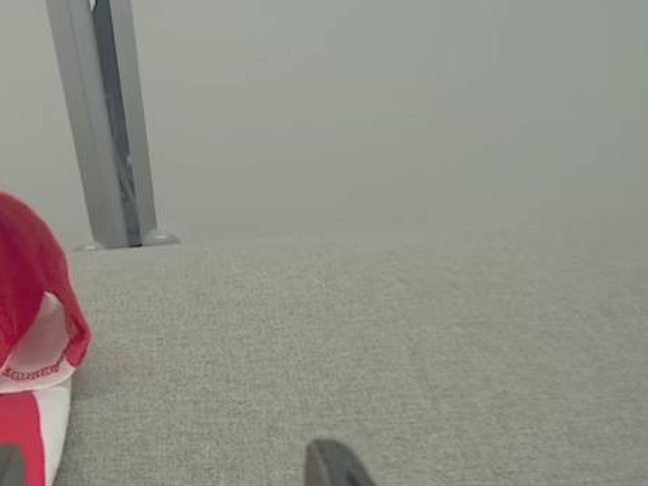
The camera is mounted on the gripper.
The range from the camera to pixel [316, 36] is 66 centimetres.
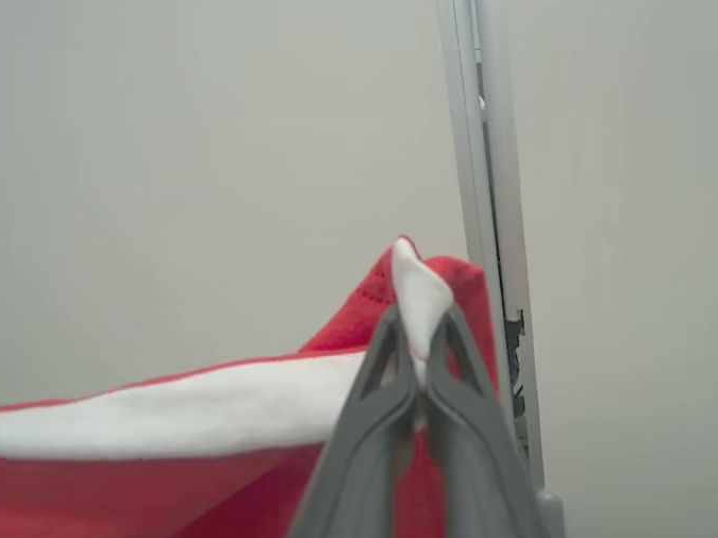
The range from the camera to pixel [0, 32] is 82 centimetres.
